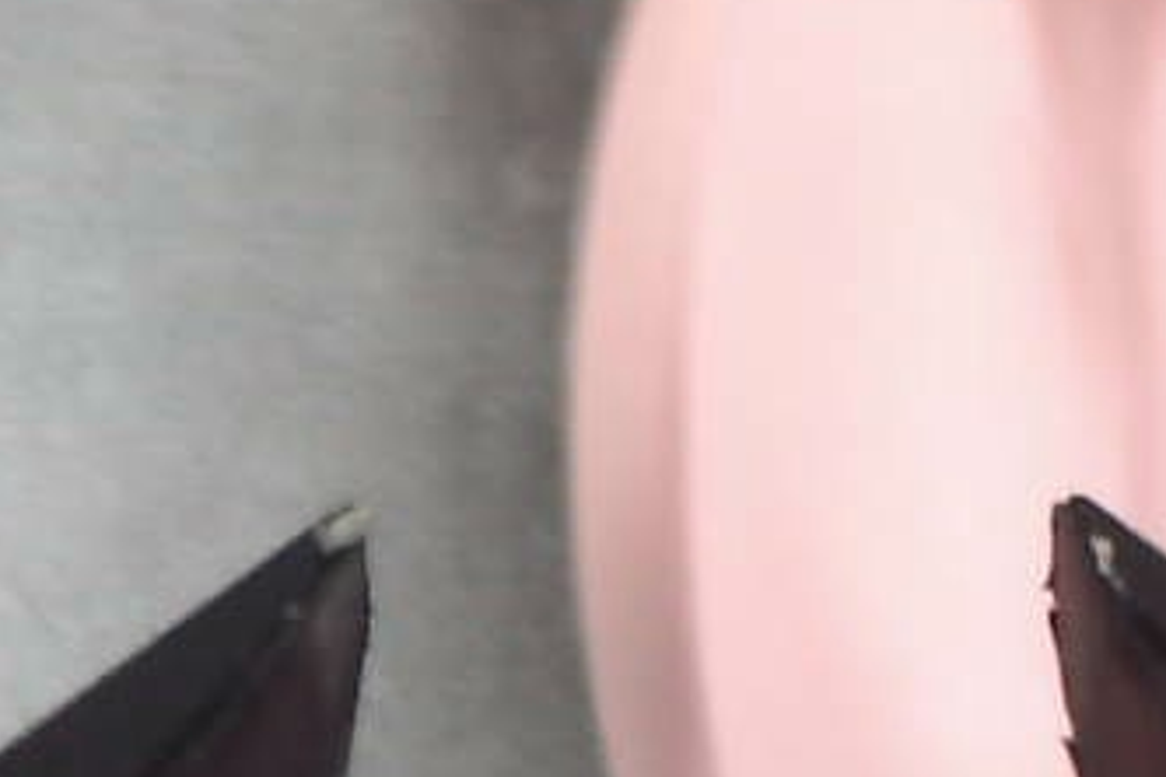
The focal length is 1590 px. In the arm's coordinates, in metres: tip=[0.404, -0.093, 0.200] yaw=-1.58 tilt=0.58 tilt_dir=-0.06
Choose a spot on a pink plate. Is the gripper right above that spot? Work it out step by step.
Pink plate: pixel (957, 225)
Where the gripper would land: (719, 549)
Offset right in the image: about 0.041 m
Offset up in the image: about 0.046 m
Image right, in the arm's axes = (cos(yaw), sin(yaw)) = (cos(-1.58), sin(-1.58)) = (-0.009, -1.000)
Image up, in the arm's axes = (-sin(yaw), cos(yaw)) = (1.000, -0.009)
Move = offset right * image right + offset up * image up = 0.041 * (-0.009, -1.000) + 0.046 * (1.000, -0.009) = (0.046, -0.041) m
Target = tip + move = (0.404, -0.093) + (0.046, -0.041) = (0.450, -0.134) m
Distance to move = sqrt(0.046^2 + (-0.041)^2) = 0.062 m
Lined up (within 0.02 m)? 0.062 >= 0.02, so no
